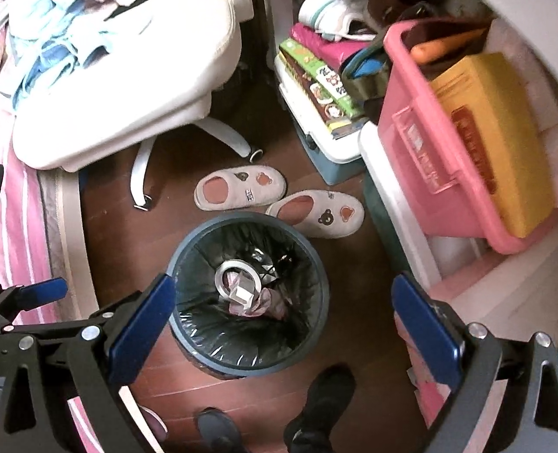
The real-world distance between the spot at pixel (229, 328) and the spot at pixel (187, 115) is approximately 38.1 cm.
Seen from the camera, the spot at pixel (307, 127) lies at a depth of 53.0 cm.
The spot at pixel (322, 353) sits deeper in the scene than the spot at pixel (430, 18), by 46.8 cm.
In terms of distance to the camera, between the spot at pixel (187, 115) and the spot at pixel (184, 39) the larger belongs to the spot at pixel (187, 115).
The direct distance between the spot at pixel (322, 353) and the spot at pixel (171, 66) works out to 72.5 cm.
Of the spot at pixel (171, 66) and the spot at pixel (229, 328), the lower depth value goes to the spot at pixel (171, 66).
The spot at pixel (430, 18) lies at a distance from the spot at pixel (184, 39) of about 34.3 cm.
